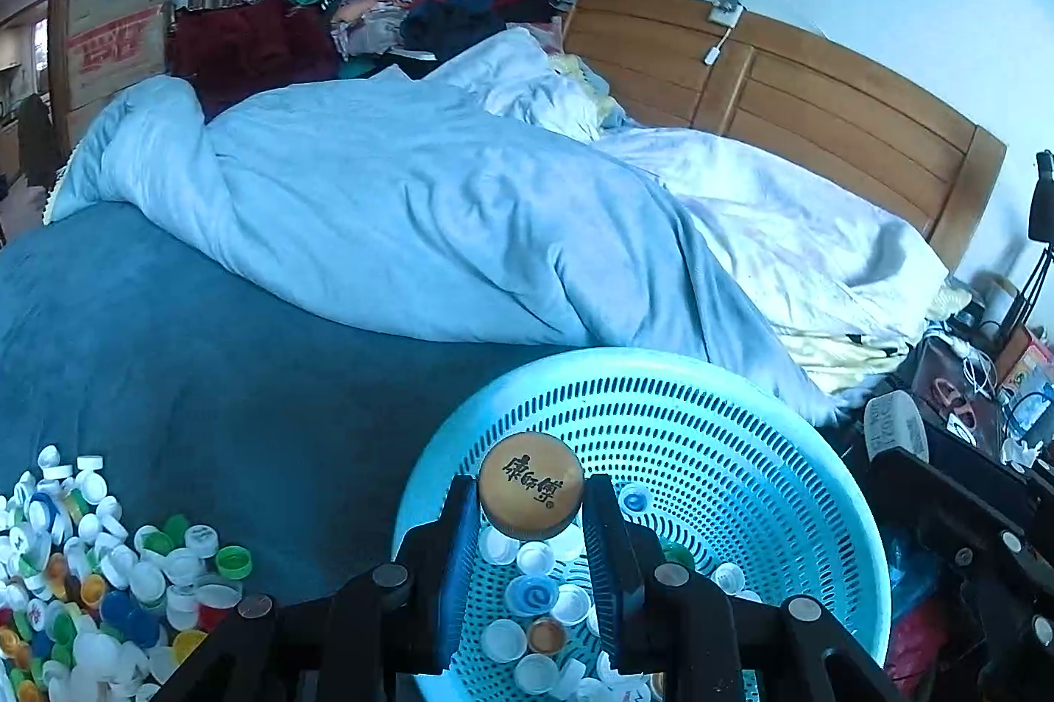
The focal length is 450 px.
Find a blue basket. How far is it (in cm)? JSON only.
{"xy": [768, 437], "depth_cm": 35.8}
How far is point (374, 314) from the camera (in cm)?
52.0
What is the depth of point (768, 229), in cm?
62.6
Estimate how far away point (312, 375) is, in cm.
45.7
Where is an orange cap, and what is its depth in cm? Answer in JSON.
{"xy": [531, 495], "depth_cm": 11.5}
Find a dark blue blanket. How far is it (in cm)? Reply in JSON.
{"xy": [179, 357], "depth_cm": 43.2}
